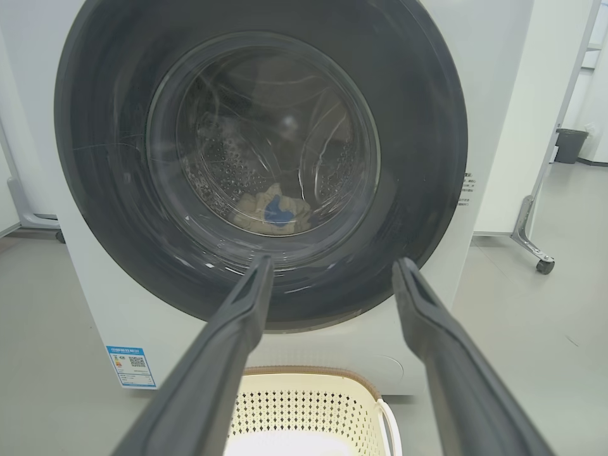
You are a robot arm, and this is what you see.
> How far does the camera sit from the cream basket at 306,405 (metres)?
About 0.539 m.
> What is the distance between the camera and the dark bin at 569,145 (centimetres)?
About 279.1 cm.
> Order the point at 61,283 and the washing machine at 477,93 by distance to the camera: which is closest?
The washing machine at 477,93.
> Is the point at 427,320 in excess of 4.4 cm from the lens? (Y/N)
Y.
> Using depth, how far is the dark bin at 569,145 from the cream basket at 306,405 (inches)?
About 143.9 in.
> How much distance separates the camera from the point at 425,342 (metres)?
About 0.080 m.
